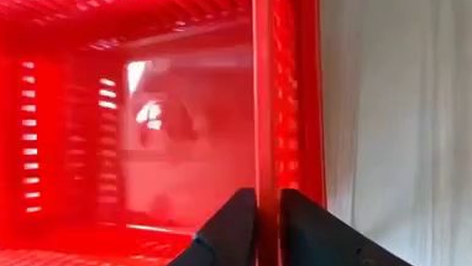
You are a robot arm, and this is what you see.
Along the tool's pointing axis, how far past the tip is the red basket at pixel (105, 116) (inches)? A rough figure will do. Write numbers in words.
seven inches

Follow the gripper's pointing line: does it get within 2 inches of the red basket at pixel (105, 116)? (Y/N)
N

